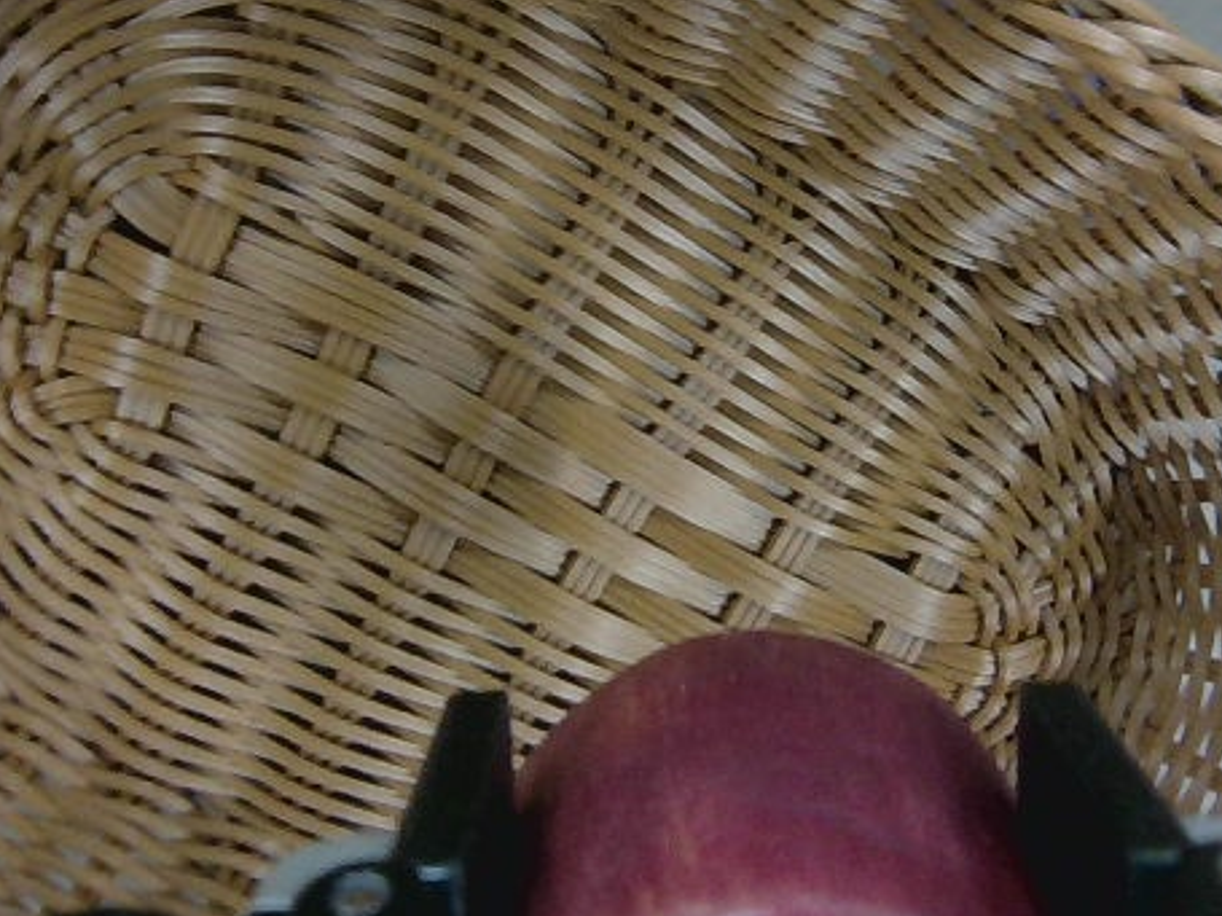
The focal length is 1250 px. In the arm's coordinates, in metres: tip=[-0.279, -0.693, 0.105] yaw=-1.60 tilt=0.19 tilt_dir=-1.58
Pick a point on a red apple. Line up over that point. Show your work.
Red apple: at (756, 788)
Spot straight below the gripper: (760, 747)
Offset right in the image ≈ -0.006 m
Offset up in the image ≈ 0.009 m (measured parallel to the ground, though from here the point appears below the landing spot)
Image right, in the arm's axes = (cos(yaw), sin(yaw)) = (cos(-1.60), sin(-1.60)) = (-0.029, -1.000)
Image up, in the arm's axes = (-sin(yaw), cos(yaw)) = (1.000, -0.029)
Move = offset right × image right + offset up × image up = -0.006 × (-0.029, -1.000) + 0.009 × (1.000, -0.029) = (0.009, 0.006) m
New position = tip + move = (-0.279, -0.693) + (0.009, 0.006) = (-0.270, -0.687) m
Length of the move = √(0.009² + 0.006²) = 0.011 m
Already lined up (within 0.02 m)? 0.011 < 0.02, so yes
